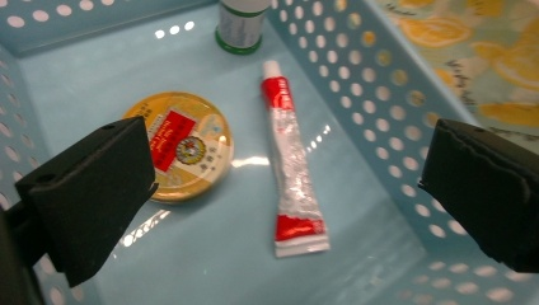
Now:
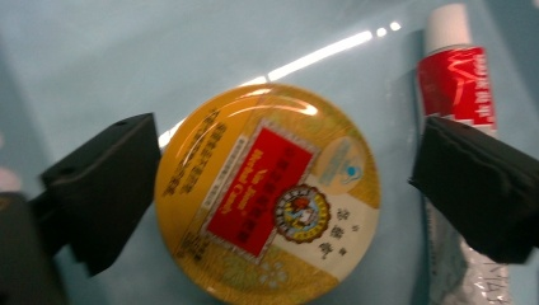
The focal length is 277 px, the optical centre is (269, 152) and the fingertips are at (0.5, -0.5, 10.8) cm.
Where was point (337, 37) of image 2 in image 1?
[220, 78]
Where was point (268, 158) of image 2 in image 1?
[173, 124]
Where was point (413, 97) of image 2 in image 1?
[263, 105]
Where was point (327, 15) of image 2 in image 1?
[215, 68]
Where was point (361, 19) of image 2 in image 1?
[234, 70]
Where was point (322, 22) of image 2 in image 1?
[212, 71]
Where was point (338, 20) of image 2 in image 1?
[221, 70]
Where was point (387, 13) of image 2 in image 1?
[247, 67]
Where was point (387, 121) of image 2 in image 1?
[249, 116]
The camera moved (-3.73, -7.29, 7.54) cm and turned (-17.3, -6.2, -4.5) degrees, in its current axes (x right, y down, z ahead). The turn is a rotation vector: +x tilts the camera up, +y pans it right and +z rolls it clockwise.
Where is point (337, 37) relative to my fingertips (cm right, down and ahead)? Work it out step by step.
Same point in image 1: (220, 78)
Lens distortion: small
With the camera's turn undone = (220, 78) rotated by (17.3, 6.2, 4.5) degrees = (256, -24)
Shift in x = 256 - 337 = -81 px
Pixels from centre = 256 - 269 = -13 px
Depth = (focal length × move right - pixels from centre × move ahead) / shift = (277 × (-3.73) - (-13) × 7.54) / (-81) = (-1033.21 - (-98.02)) / (-81) = -935.19 / (-81) = 11.5 cm
Right of the camera = (x - centre x) × depth / focal length = (337 - 269) × 11.5 / 277 = 2.8 cm
Down from the camera = (y - centre y) × depth / focal length = (37 - 152) × 11.5 / 277 = -4.8 cm
Offset = (right, down, depth) - fingertips = (2.8, -4.8, 11.5) - (0.5, -0.5, 10.8) = (2.3, -4.3, 0.7) cm
If I closed now, would that point be between the fingertips? no
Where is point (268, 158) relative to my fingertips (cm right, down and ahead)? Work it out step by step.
Same point in image 1: (173, 124)
Lens distortion: small
With the camera's turn undone = (173, 124) rotated by (17.3, 6.2, 4.5) degrees = (205, 29)
Shift in y = 29 - 158 = -129 px
Pixels from centre = 29 - 152 = -123 px
Depth = (focal length × move down - pixels from centre × move ahead) / shift = (277 × (-7.29) - (-123) × 7.54) / (-129) = (-2019.33 - (-927.42)) / (-129) = -1091.91 / (-129) = 8.5 cm
Right of the camera = (x - centre x) × depth / focal length = (268 - 269) × 8.5 / 277 = 0.0 cm
Down from the camera = (y - centre y) × depth / focal length = (158 - 152) × 8.5 / 277 = 0.2 cm
Offset = (right, down, depth) - fingertips = (0.0, 0.2, 8.5) - (0.5, -0.5, 10.8) = (-0.5, 0.7, -2.3) cm
If I closed now, would that point be between the fingertips? yes
